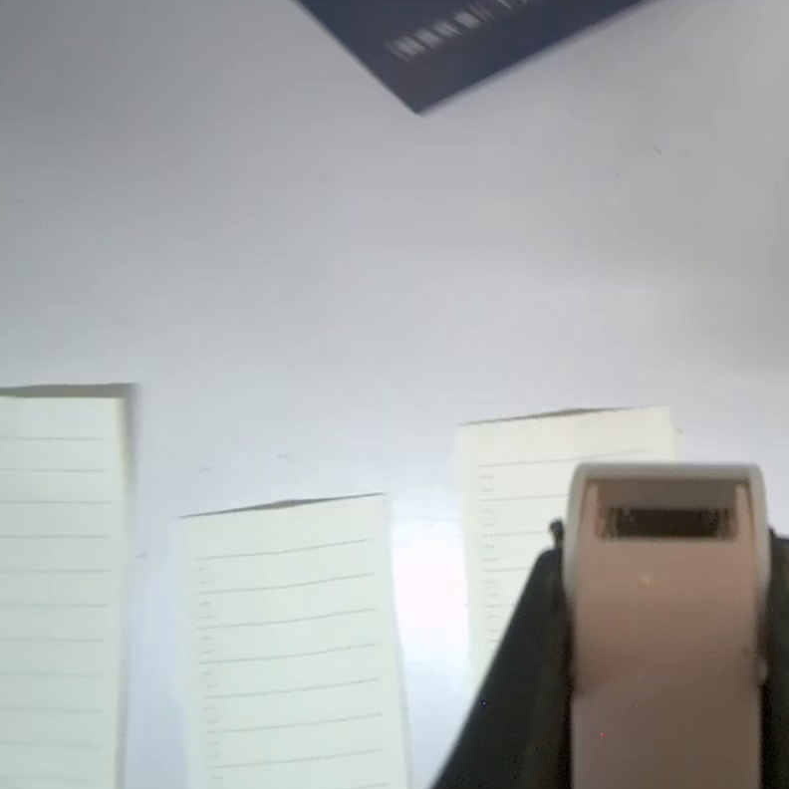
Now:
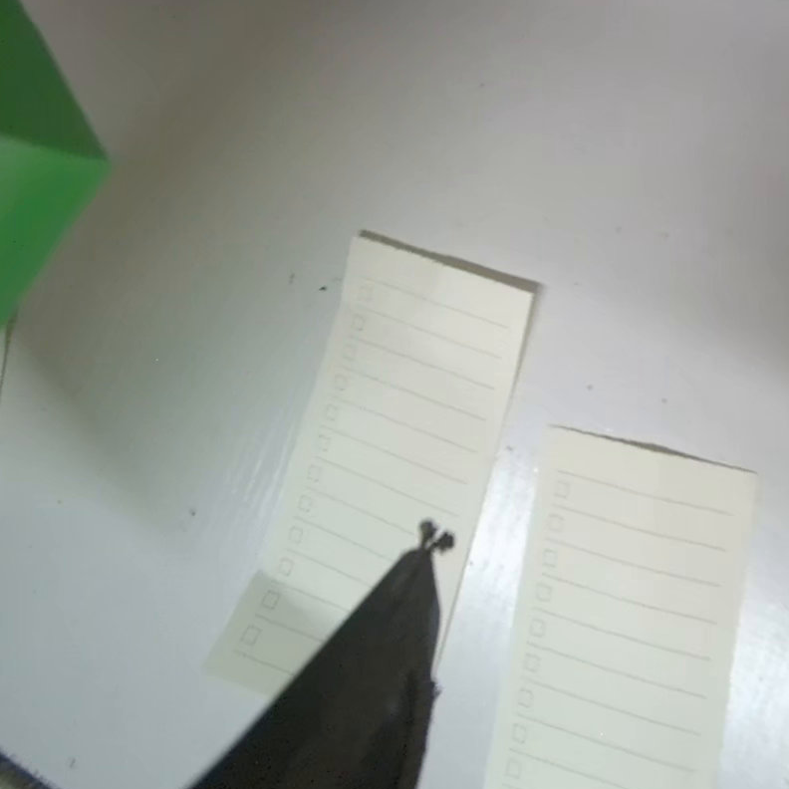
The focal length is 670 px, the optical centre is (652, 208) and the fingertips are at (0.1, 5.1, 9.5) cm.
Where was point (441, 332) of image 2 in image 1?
[37, 466]
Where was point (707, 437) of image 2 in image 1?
[331, 476]
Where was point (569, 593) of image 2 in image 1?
[234, 671]
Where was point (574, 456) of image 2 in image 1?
[207, 540]
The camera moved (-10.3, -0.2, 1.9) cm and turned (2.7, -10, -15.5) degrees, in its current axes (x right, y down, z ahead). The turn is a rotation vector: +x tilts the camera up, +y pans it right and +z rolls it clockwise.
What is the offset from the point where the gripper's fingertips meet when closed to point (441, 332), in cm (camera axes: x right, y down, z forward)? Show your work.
Match in image 1: (37, 466)
Lens distortion: small
Corrected for the turn = (37, 466) rotated by (-2.7, 10, 15.5) degrees = (175, 326)
Parallax in x = 175 - 441 = -266 px
Pixels from centre = 175 - 652 = -477 px
Depth = (focal length * move right - pixels from centre * move ahead) / parallax = (670 * (-10.3) - (-477) * 1.9) / (-266) = (-6901 - (-906.3)) / (-266) = -5994.7 / (-266) = 22.5 cm
Right of the camera: about -7.1 cm
Down from the camera: about 3.9 cm
From the fingertips = (right, down, depth) - fingertips = (-7.1, 3.9, 22.5) - (0.1, 5.1, 9.5) = (-7.2, -1.2, 13.0) cm
Would closing now pinch that exact spot? no
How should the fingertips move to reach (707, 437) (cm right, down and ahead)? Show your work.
Match in image 1: (331, 476)
Lens distortion: small
Corrected for the turn = (331, 476) rotated by (-2.7, 10, 15.5) degrees = (401, 416)
Parallax in x = 401 - 707 = -306 px
Pixels from centre = 401 - 652 = -251 px
Depth = (focal length * move right - pixels from centre * move ahead) / parallax = (670 * (-10.3) - (-251) * 1.9) / (-306) = (-6901 - (-476.9)) / (-306) = -6424.1 / (-306) = 21.0 cm
Right of the camera: about 1.7 cm
Down from the camera: about 6.7 cm
From the fingertips = (right, down, depth) - fingertips = (1.7, 6.7, 21.0) - (0.1, 5.1, 9.5) = (1.6, 1.6, 11.5) cm
Would closing now pinch that exact spot? no
